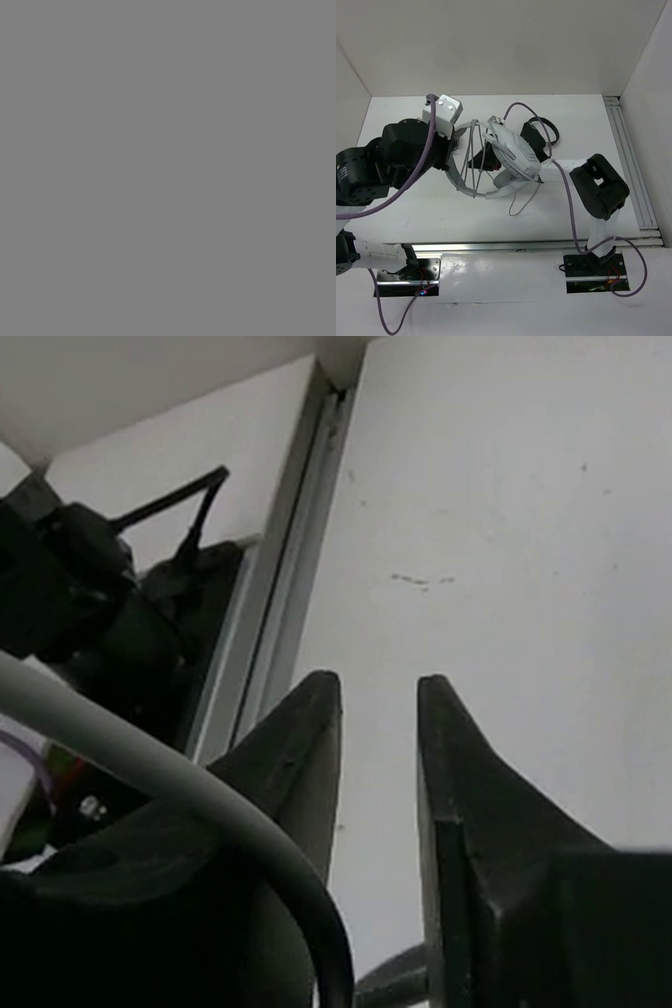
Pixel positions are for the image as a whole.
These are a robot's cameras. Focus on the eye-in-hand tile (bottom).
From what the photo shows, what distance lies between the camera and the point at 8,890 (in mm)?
47

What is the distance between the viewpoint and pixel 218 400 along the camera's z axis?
711mm

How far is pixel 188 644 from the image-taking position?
518 mm

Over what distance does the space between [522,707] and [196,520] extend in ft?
0.87

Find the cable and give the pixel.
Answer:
[1,675]

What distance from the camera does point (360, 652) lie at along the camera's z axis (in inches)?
18.27

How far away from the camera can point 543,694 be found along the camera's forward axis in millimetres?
389

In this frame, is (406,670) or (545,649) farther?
(406,670)

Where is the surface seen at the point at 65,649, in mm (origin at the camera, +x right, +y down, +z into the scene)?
(-134, -12, 468)

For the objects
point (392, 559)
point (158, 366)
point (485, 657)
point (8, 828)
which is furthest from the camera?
point (158, 366)

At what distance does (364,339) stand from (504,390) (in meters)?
0.17

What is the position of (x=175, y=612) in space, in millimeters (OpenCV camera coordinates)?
(-94, -36, 547)

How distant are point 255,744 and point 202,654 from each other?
40.7 cm

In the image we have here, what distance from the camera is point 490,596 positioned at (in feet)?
1.44

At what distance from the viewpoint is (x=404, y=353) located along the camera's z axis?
623 millimetres

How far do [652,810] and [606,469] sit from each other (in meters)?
0.20

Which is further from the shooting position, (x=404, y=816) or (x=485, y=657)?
(x=485, y=657)

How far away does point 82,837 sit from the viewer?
0.08 m
